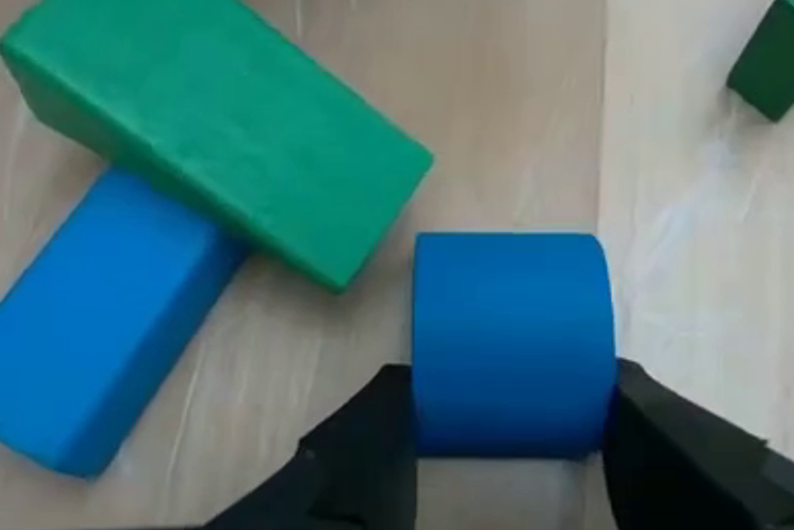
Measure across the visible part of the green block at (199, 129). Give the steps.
Real size ≈ 3.1 cm
Edges: (155, 185), (277, 33)
Size in pixels = √((277 - 155)² + (185 - 33)²) = 195 px
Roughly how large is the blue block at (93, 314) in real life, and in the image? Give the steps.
Real size ≈ 4.3 cm
Edges: (8, 445), (169, 199)
Size in pixels = √((169 - 8)² + (445 - 199)²) = 294 px
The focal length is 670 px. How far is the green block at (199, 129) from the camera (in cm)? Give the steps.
Distance from the camera = focal length · real size / size in pixels = 670 · 3.1 / 195 = 10.7 cm
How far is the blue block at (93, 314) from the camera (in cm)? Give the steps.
Distance from the camera = focal length · real size / size in pixels = 670 · 4.3 / 294 = 9.8 cm
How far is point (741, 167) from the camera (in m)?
0.13
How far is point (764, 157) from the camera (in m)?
0.14
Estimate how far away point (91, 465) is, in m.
0.10
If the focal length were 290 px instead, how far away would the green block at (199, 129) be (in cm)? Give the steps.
Distance from the camera = focal length · real size / size in pixels = 290 · 3.1 / 195 = 4.6 cm
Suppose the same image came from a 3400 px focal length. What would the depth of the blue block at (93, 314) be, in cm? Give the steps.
Distance from the camera = focal length · real size / size in pixels = 3400 · 4.3 / 294 = 49.7 cm
